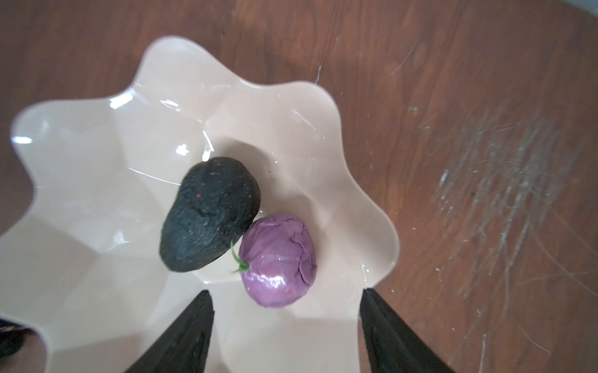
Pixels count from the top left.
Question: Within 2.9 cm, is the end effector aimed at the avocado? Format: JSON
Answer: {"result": false}

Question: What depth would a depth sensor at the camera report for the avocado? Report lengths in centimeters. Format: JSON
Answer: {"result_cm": 13.4}

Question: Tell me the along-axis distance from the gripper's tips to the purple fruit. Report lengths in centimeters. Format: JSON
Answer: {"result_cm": 3.5}

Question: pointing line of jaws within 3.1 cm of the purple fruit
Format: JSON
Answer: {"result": true}

